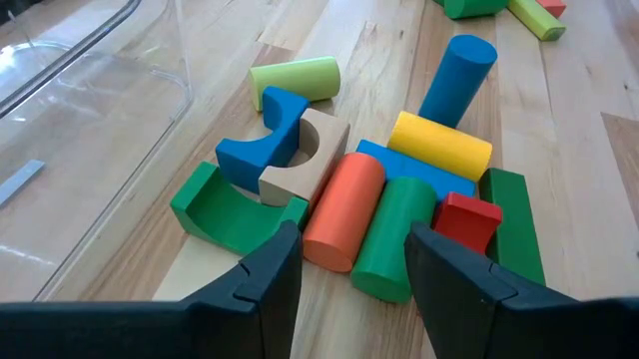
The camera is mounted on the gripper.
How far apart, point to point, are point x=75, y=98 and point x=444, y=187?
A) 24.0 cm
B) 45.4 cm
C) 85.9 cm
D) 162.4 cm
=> A
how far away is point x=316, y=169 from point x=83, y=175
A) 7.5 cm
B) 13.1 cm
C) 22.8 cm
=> B
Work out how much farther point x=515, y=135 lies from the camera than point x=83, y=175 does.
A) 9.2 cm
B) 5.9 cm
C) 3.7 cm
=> B
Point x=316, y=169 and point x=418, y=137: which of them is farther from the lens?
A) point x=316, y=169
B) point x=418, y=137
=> B
